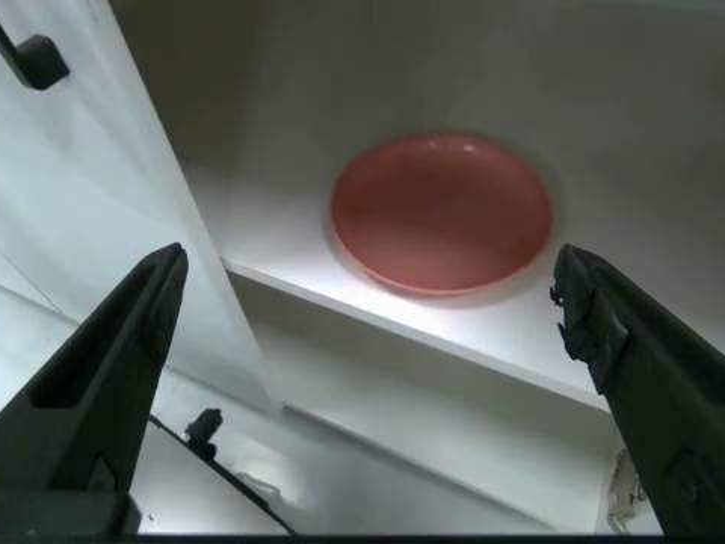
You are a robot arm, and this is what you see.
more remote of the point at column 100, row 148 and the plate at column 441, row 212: the plate at column 441, row 212
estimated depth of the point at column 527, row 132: 18 in
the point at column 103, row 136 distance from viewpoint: 10 in
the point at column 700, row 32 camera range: 20 in
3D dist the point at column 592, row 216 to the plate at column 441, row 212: 4 in
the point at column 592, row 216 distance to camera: 15 in
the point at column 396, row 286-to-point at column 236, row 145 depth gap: 4 in
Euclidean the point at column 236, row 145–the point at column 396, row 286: 9 in
